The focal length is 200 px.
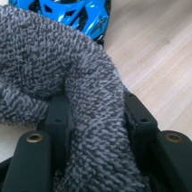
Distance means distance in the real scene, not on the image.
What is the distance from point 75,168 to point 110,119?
2.2cm

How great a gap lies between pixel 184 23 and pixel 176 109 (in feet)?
0.26

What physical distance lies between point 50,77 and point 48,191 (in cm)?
5.1

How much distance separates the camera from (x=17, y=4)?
11.9 centimetres

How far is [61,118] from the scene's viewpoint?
73 mm

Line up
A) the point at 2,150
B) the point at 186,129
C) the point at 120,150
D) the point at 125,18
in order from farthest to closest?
1. the point at 125,18
2. the point at 186,129
3. the point at 2,150
4. the point at 120,150

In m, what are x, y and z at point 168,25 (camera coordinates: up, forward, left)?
(0.059, 0.171, -0.060)

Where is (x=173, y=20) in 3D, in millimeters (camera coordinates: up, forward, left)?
(65, 175, -65)

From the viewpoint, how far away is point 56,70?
3.38 inches

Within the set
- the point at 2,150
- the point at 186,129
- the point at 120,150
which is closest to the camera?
the point at 120,150

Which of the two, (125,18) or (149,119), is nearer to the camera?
(149,119)

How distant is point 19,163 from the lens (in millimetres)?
55

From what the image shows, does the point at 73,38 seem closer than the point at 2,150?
Yes

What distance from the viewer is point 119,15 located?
0.17 meters

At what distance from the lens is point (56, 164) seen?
0.232ft

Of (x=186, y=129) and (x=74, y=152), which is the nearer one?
(x=74, y=152)

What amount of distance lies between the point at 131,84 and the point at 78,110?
2.89 inches

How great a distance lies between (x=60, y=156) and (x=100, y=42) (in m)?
0.08

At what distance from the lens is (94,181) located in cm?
6.4

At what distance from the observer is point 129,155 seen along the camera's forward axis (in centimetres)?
7.2

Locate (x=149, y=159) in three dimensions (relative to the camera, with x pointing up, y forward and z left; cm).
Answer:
(-2.4, 7.5, -2.0)

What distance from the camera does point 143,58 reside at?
154 mm
